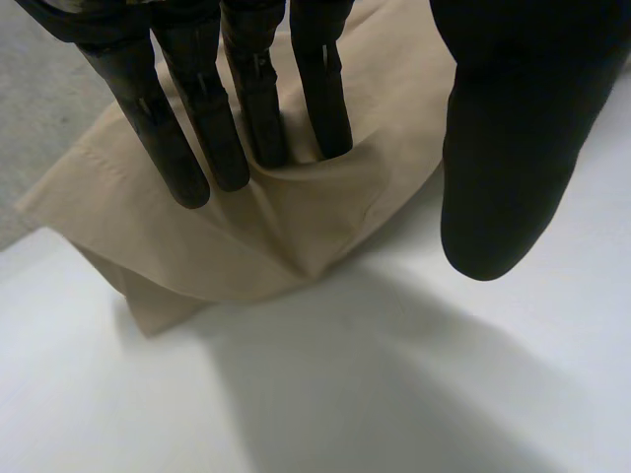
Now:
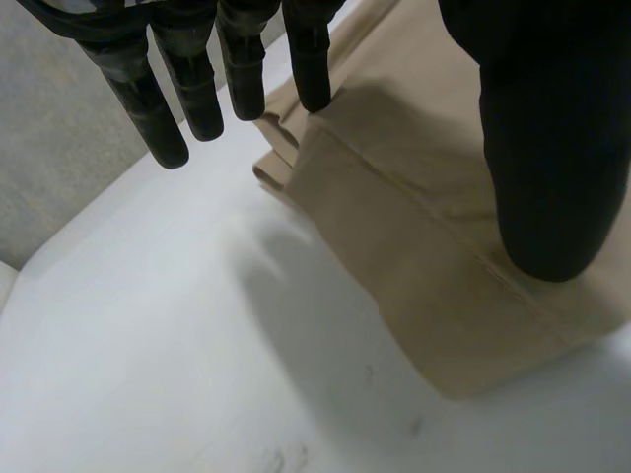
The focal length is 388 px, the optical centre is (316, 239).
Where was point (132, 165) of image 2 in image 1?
[34, 230]
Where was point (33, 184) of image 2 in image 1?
out of view
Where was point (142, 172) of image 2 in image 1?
[42, 242]
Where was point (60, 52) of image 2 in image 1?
out of view
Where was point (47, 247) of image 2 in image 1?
out of view
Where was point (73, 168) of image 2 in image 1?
out of view
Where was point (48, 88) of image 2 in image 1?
out of view
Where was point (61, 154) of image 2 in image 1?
out of view
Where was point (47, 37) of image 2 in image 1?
out of view
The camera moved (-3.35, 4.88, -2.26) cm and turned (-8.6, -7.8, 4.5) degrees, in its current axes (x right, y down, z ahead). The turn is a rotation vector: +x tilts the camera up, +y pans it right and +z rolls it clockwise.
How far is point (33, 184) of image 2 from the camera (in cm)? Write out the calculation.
Same point in image 1: out of view, so can't triangulate
Depth by eye ~ 55.6 cm
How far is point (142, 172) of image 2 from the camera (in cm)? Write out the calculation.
Same point in image 1: (42, 242)
Lens distortion: small
Without the rotation = (42, 242) rotated by (8.6, 7.8, -4.5) degrees = (112, 204)
Parallax in y = 204 - 172 = 32 px
Pixels from centre = 204 - 239 = -35 px
Depth = (focal length * move down - pixels from centre * move ahead) / parallax = (388 * 4.88 - (-35) * (-2.26)) / 32 = (1893.44 - 79.1) / 32 = 1814.34 / 32 = 56.7 cm
